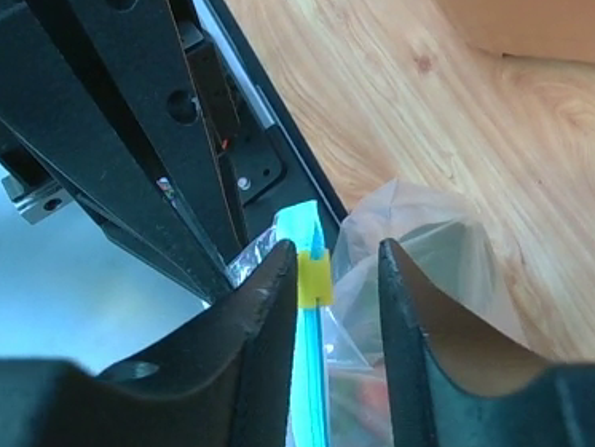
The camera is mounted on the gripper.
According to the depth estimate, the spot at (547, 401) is 39mm from the camera.
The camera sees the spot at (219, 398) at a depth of 67mm.
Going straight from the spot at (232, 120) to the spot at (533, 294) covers 261mm.
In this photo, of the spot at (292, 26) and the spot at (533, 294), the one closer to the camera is the spot at (533, 294).
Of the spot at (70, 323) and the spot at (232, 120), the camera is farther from the spot at (70, 323).
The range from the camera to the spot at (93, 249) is 602mm.
